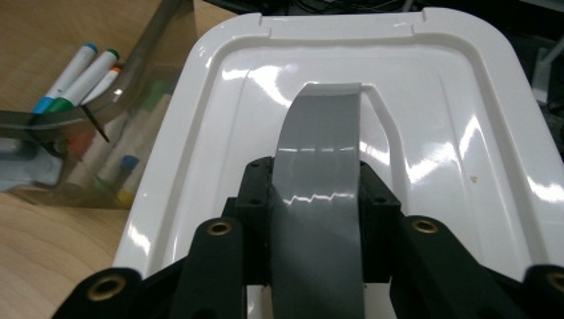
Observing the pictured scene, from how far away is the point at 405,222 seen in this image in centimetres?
7.0

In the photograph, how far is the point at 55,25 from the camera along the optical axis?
279mm

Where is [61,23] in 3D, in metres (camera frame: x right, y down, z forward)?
(-0.216, -0.134, 0.282)

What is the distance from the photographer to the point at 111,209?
24.2 centimetres

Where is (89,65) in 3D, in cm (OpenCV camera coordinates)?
(-20.4, -10.0, 30.6)

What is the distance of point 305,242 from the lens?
7.4cm

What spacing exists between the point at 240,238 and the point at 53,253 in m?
0.23

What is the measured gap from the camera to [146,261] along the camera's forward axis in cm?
9.7

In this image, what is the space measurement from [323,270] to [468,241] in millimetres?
65

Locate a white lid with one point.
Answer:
(459, 133)

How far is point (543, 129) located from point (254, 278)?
0.13m

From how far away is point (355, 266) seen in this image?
0.231ft

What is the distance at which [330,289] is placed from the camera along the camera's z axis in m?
0.07

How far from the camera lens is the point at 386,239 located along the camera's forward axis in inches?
2.93

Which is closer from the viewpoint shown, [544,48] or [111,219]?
[111,219]

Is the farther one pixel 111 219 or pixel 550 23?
pixel 550 23

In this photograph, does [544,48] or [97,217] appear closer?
[97,217]

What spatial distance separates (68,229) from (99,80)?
0.488 ft
